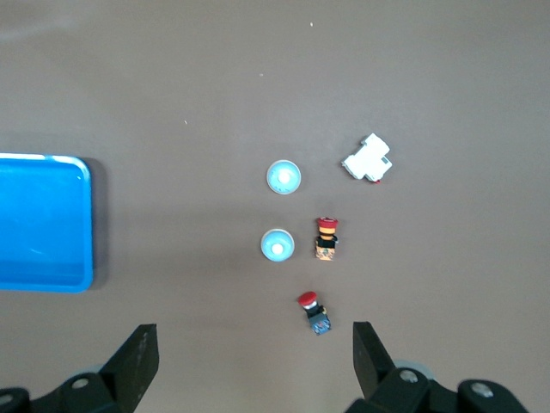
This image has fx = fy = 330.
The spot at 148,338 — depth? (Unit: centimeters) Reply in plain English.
The depth at the spot at 148,338 is 13.7 centimetres.
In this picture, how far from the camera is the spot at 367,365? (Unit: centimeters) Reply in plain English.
In camera coordinates, the spot at 367,365 has a depth of 12.5 centimetres.
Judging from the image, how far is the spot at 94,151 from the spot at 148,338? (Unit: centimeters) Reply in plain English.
Going straight from the spot at 94,151 to the spot at 148,338 covers 60.6 centimetres.
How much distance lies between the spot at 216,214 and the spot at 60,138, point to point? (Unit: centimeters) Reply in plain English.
The straight-line distance between the spot at 216,214 and the spot at 60,138 is 33.6 centimetres.
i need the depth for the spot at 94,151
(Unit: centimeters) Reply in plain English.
The depth of the spot at 94,151 is 63.7 centimetres.
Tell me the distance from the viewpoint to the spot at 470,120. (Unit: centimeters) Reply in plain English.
Judging by eye, the spot at 470,120 is 61.4 centimetres from the camera.
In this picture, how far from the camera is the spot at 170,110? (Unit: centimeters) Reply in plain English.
The estimated depth of the spot at 170,110 from the camera is 62.5 centimetres.
